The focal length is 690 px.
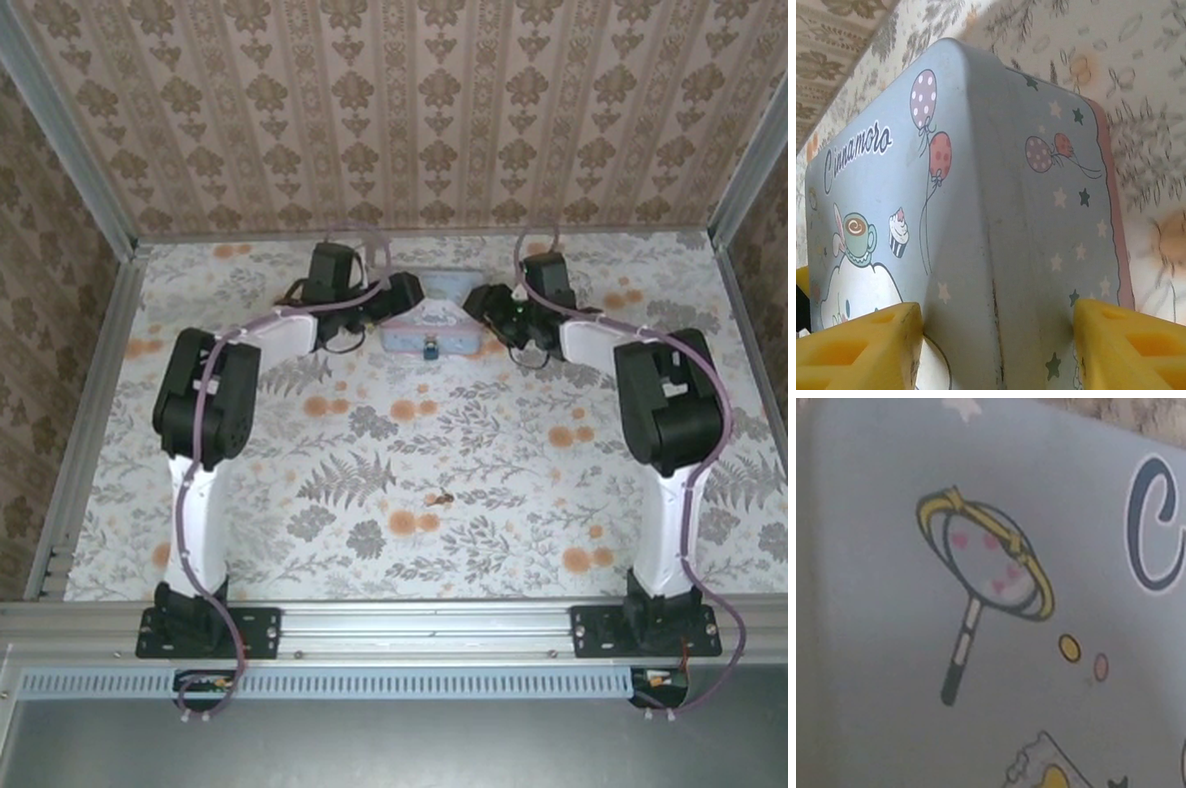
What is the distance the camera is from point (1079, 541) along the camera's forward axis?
97 millimetres

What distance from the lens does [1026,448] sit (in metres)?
0.094

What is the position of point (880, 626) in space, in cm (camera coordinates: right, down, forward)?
(-1.2, 0.4, 7.5)

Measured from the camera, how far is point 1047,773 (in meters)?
0.085

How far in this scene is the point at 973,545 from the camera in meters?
0.085

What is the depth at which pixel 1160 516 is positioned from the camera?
109mm

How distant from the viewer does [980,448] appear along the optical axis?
0.089 metres

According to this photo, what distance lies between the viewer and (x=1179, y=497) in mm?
113

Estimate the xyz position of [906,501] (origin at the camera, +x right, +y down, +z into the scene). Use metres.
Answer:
(-0.010, -0.011, 0.081)

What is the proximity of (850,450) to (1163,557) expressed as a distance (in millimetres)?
53

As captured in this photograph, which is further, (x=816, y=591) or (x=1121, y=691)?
(x=1121, y=691)

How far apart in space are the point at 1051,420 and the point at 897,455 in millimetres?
27

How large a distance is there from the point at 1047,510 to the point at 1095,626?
0.057ft

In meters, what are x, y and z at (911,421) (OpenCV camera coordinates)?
(-0.009, -0.020, 0.084)

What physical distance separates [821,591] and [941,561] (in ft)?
0.051

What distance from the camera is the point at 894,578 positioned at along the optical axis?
0.078 metres

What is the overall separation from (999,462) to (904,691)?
0.110ft

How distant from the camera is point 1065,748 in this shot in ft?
0.287
